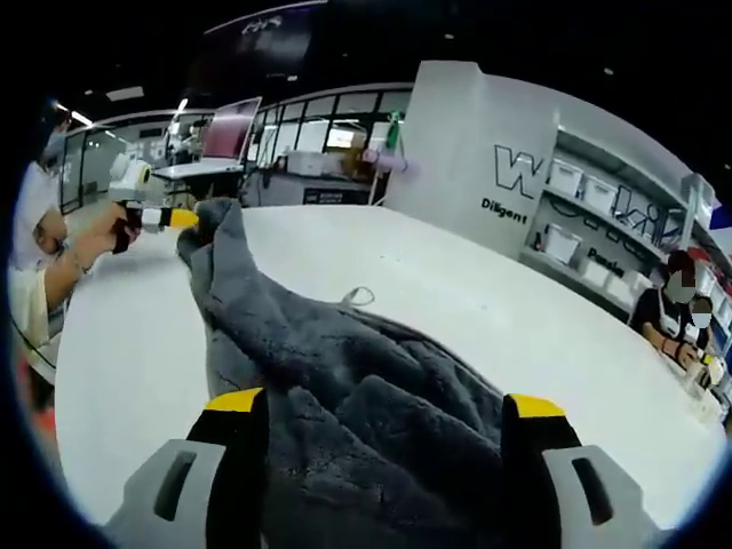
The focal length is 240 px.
(1) Along the viewing direction, how far away is the bunched towel at <343, 400>, in m?
Solution: 0.16
(2) Which has the larger depth value, the point at <478, 93> or the point at <324, 96>?
Solution: point at <324, 96>
(3) Let me know the depth of the point at <243, 283>. (Unit: m)
Solution: 0.23
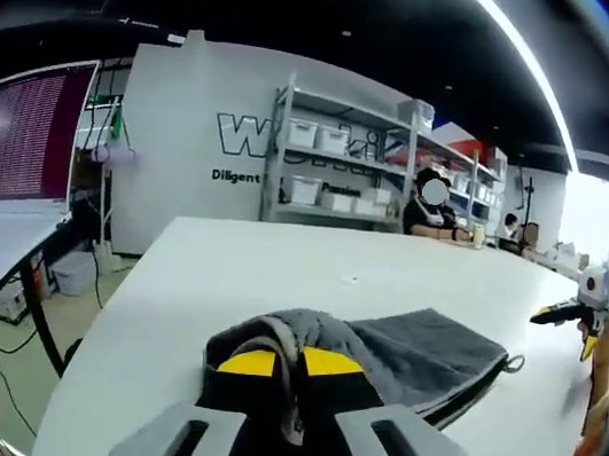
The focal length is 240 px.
(4) Along the viewing direction, how far away is the seated person at <432, 210>, in m?
Solution: 1.71
(5) Which has the larger depth value, the point at <259, 362> or the point at <131, 156>?
Solution: point at <131, 156>
(6) Let me know the depth of the point at <172, 337>. (Unit: m)
Solution: 0.25
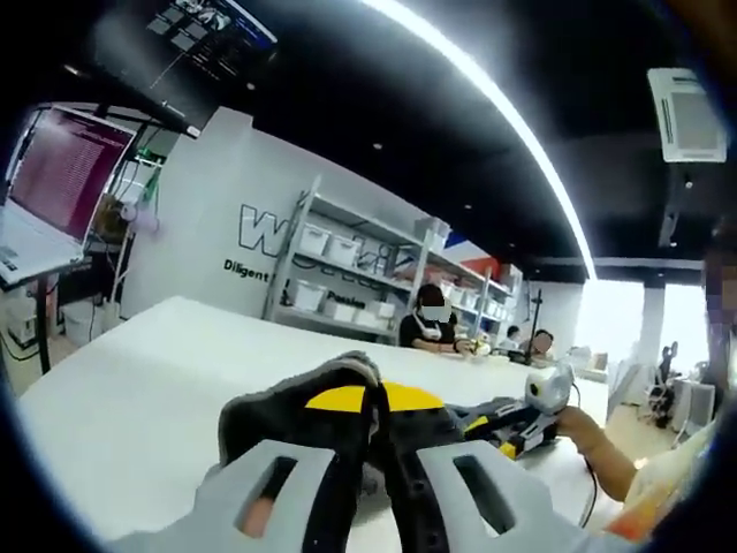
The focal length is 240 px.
(7) Along the viewing direction, how far away is the point at <501, 333>, in m?
Solution: 4.64
(8) Which has the larger depth value, the point at <456, 272> or the point at <366, 189>?
Solution: point at <456, 272>
(9) Let me know the depth of the point at <519, 202>. (Unit: m)
Solution: 2.94
